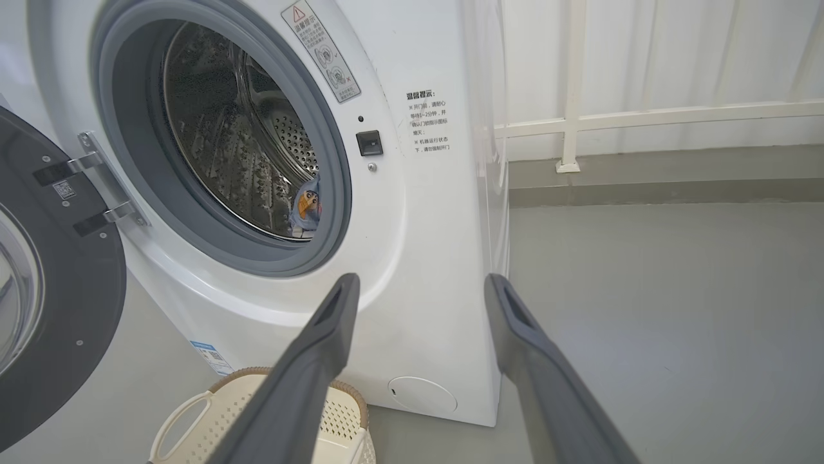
How far is the washing machine located at (250, 142) located from the printed notice located at (427, 111)? Answer in a sentence.
Going straight from the washing machine located at (250, 142) to the printed notice located at (427, 111) covers 53.5 centimeters.

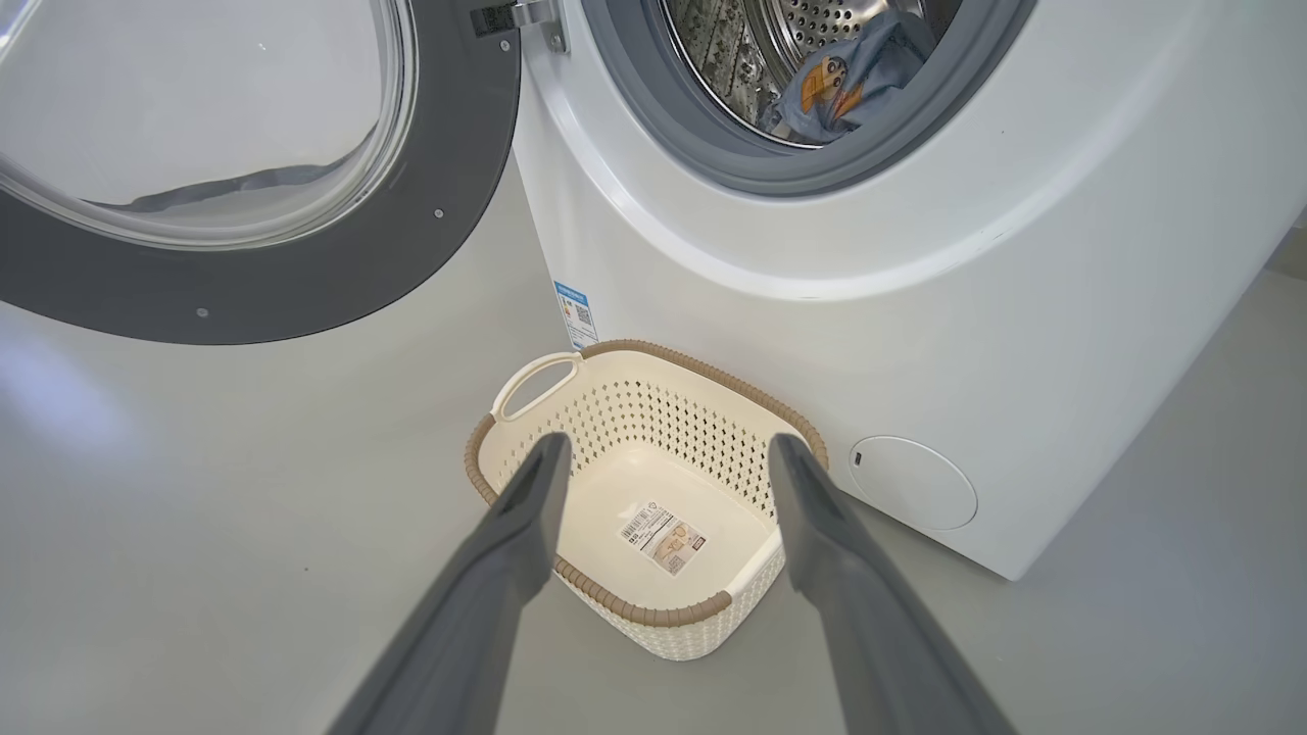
How far is the printed notice located at (660, 534) located from the washing machine located at (964, 272)? Answer in a sentence.
Going straight from the printed notice located at (660, 534) to the washing machine located at (964, 272) covers 34.0 centimeters.

